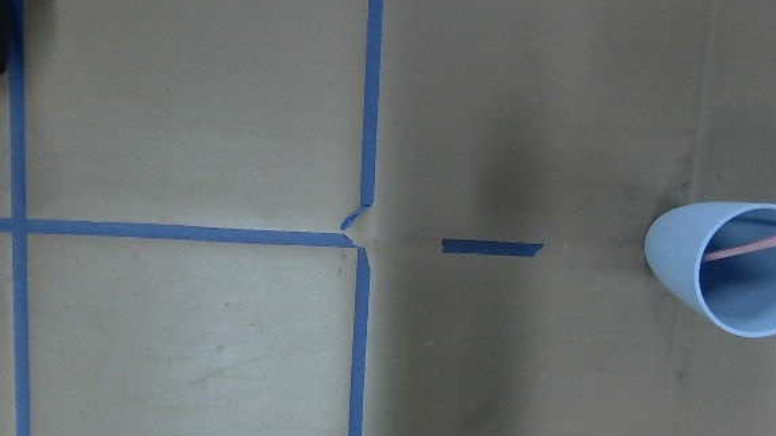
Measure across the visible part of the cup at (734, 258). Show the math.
Physical size ≈ 7.8 cm
Edges: (734, 202), (734, 333)
Size in the image = 333 - 202 = 131 px
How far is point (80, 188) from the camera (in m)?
0.436
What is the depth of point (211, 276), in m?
0.449
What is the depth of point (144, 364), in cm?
45.4
